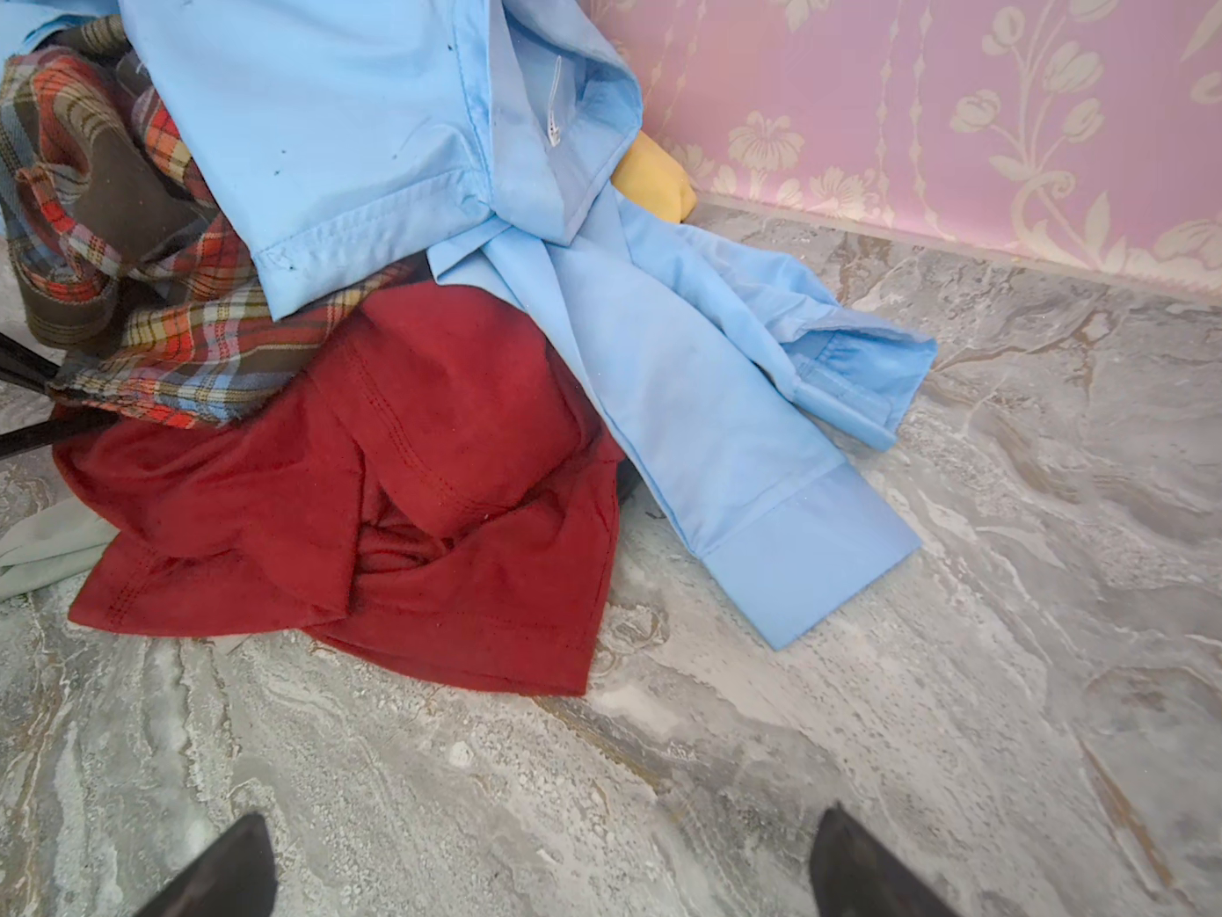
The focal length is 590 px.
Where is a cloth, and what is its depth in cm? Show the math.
Position in the image: (418, 469)
Opposite edges: (105, 430), (618, 512)
Size in the image = sqrt((618 - 105)^2 + (512 - 430)^2) = 520 px
Actual size: about 25.6 cm
Depth = focal length * actual size / size in the image = 590 * 25.6 / 520 = 29.0 cm
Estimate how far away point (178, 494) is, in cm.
29.2
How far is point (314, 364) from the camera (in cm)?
29.5
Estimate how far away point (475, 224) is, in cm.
28.6
